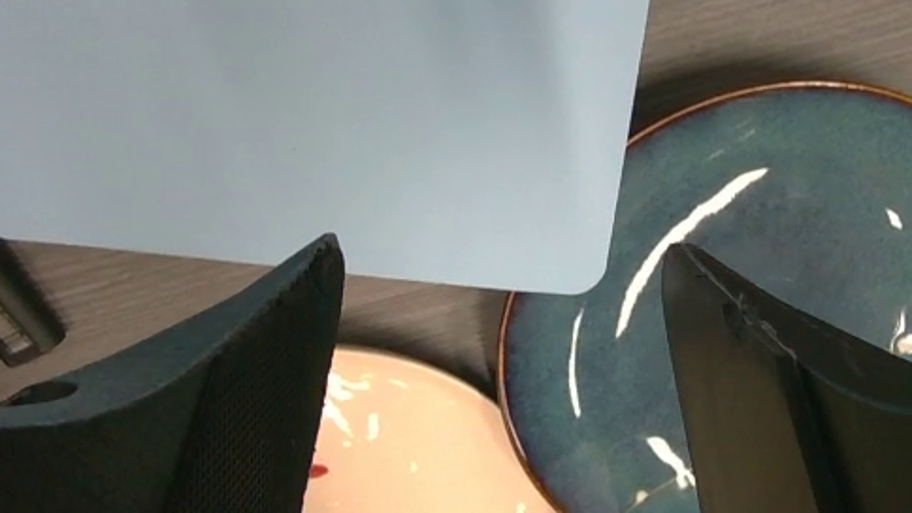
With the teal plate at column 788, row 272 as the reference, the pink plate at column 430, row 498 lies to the left in the picture.
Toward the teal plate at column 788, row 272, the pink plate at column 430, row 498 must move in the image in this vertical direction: up.
